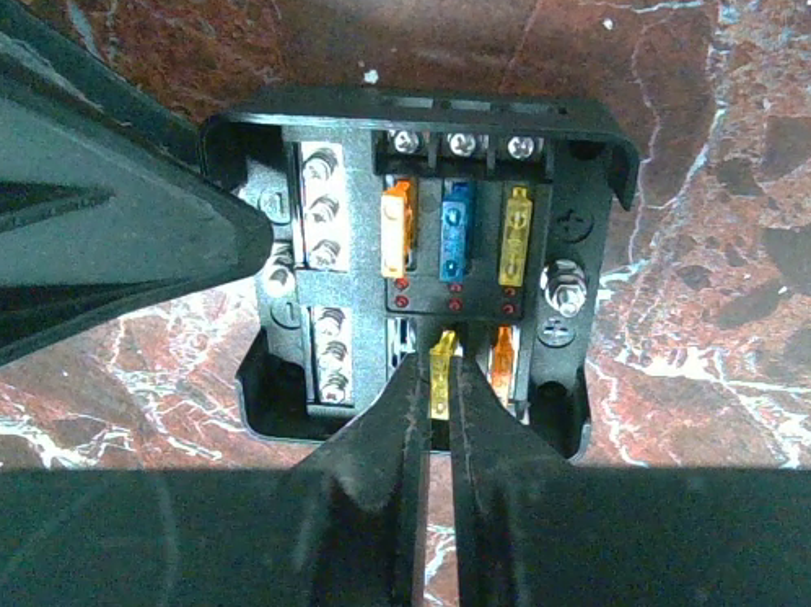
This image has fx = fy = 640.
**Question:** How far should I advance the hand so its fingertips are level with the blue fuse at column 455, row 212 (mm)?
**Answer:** 14 mm or so.

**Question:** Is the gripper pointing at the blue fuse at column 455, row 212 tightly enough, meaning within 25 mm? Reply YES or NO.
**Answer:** NO

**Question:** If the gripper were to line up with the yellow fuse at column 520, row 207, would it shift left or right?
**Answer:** Right for the yellow fuse at column 520, row 207.

